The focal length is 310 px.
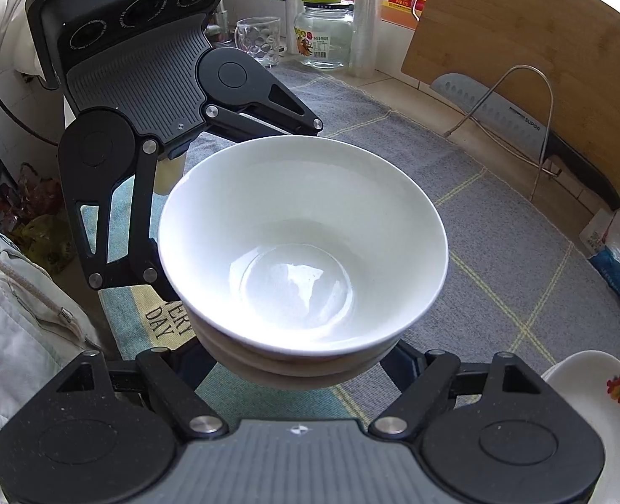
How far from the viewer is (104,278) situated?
4.80 inches

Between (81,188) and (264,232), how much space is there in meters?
0.090

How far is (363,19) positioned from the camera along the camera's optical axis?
0.406 m

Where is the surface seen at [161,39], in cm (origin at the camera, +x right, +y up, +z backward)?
(-7.5, 11.1, -12.1)

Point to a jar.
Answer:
[322, 31]

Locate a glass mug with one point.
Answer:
(259, 39)

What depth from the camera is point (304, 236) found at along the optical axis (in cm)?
15.0

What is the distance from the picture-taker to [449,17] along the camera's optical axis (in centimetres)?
30.5

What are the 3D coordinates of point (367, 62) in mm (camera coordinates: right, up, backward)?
(103, 330, -470)

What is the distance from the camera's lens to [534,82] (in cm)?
26.5

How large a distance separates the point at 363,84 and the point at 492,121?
234 millimetres

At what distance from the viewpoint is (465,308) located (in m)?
0.233

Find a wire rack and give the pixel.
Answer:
(520, 115)

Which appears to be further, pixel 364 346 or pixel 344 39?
pixel 344 39

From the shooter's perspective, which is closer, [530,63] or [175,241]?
[175,241]

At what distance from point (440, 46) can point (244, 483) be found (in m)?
0.473

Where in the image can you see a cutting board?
(541, 56)

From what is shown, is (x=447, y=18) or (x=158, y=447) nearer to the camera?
(x=158, y=447)

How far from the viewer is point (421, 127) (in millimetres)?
388

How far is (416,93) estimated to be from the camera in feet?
1.531
